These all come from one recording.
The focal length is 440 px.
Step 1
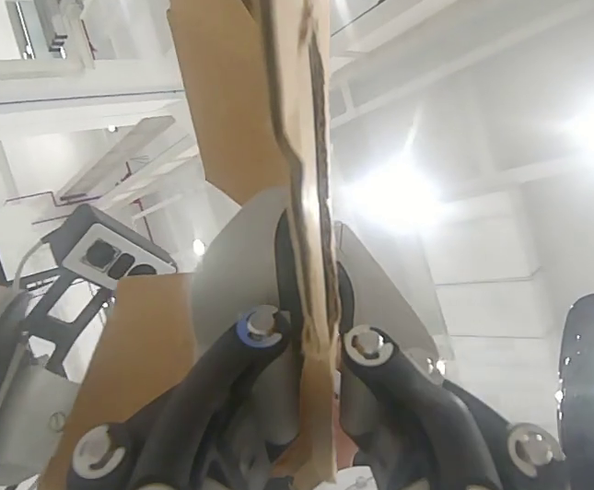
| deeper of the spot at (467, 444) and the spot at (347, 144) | the spot at (347, 144) |
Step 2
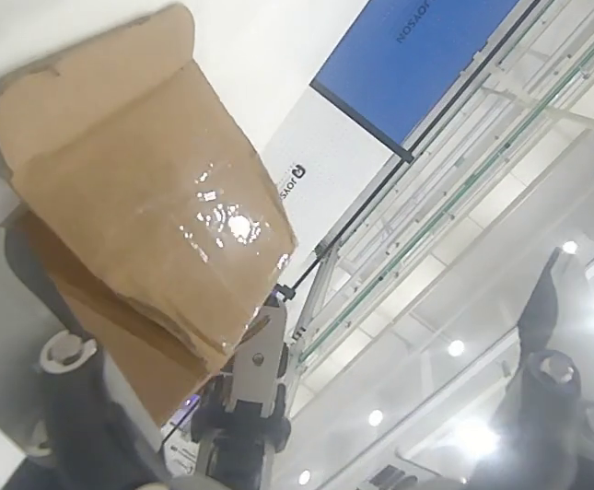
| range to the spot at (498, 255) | 4.66 metres |
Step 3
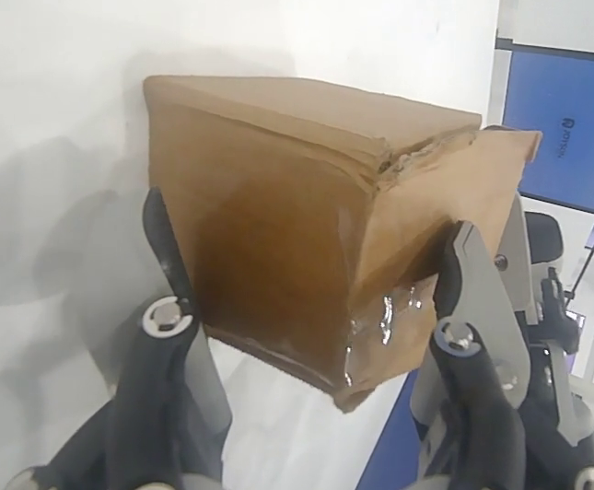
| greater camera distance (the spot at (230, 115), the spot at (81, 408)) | the spot at (81, 408) |
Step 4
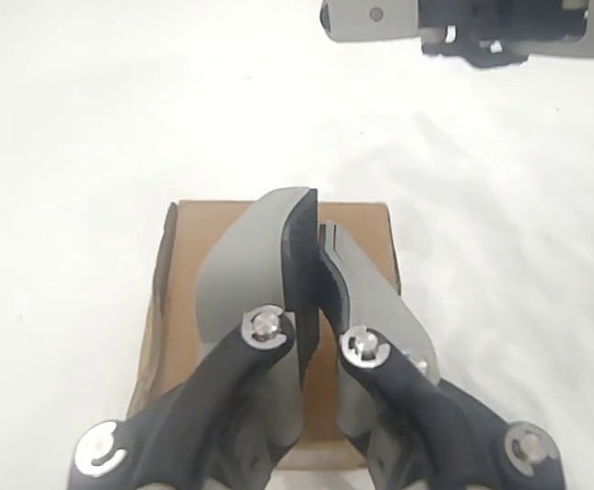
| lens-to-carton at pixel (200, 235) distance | 0.16 metres |
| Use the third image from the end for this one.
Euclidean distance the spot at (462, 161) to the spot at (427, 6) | 2.17 metres |
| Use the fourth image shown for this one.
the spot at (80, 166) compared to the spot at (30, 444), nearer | the spot at (30, 444) |
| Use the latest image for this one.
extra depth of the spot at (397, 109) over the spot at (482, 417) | 0.26 metres |
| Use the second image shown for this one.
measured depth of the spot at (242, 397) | 0.21 metres |
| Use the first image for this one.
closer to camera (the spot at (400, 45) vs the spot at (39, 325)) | the spot at (39, 325) |
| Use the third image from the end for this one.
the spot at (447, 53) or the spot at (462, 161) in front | the spot at (447, 53) |
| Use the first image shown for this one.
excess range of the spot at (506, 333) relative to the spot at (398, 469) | 4.37 metres |
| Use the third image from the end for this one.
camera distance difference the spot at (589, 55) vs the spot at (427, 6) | 0.92 metres |
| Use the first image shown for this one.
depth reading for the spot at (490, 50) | 4.24 metres |
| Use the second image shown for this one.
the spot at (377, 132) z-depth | 3.02 metres |
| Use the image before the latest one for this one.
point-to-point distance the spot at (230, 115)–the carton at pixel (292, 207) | 0.03 metres |
